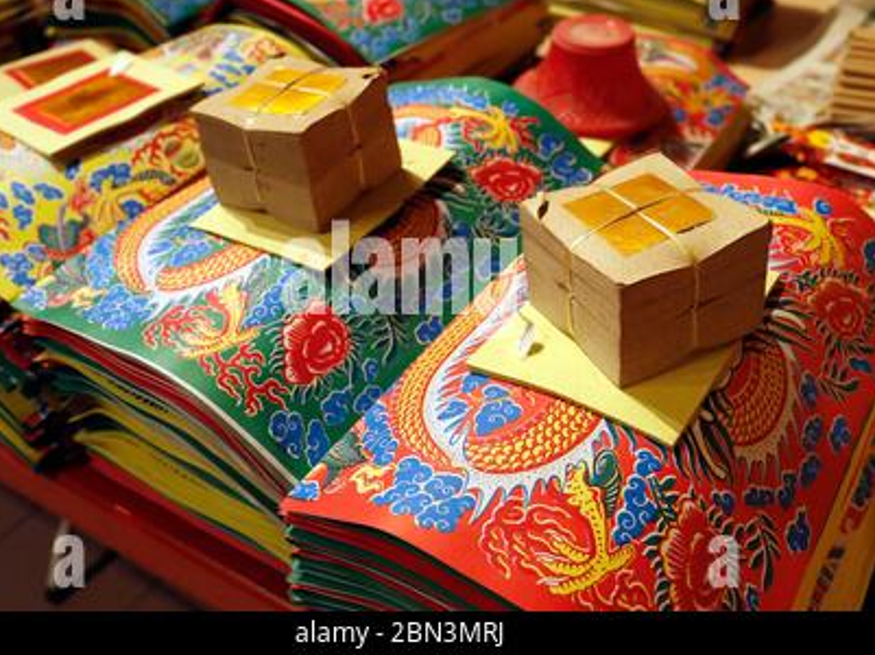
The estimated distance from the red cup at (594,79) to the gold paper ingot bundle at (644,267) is 380 millimetres.
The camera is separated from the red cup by 983 millimetres.
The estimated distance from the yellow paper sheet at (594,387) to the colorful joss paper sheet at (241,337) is 187 millimetres.
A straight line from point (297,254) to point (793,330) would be 256 millimetres long.
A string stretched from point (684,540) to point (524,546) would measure 70 millimetres.
